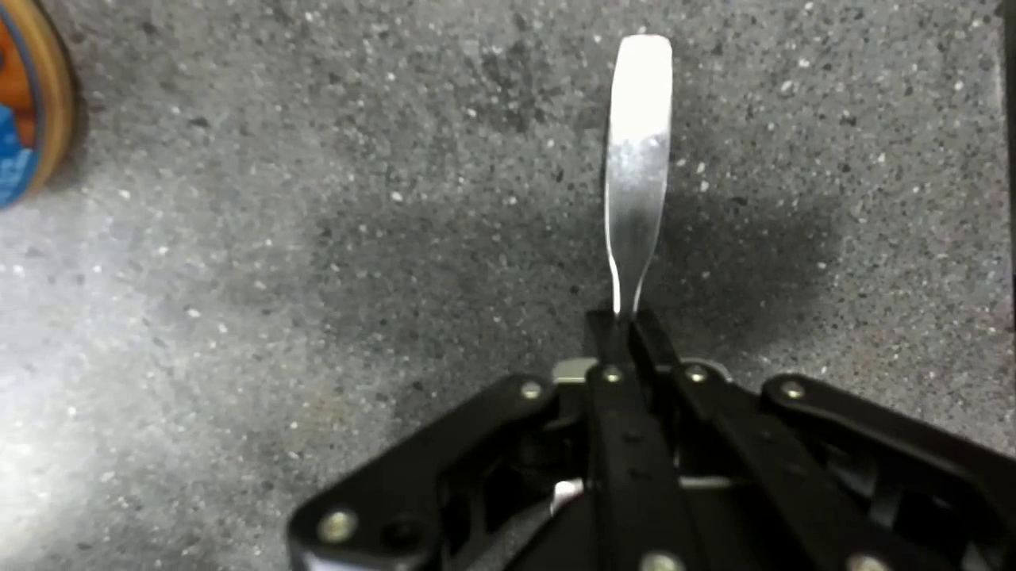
width of the spoon	1.7 cm
the spoon z-depth	15.4 cm
the spoon actual length	7.5 cm
the counter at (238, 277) z distance from camera	17.5 cm
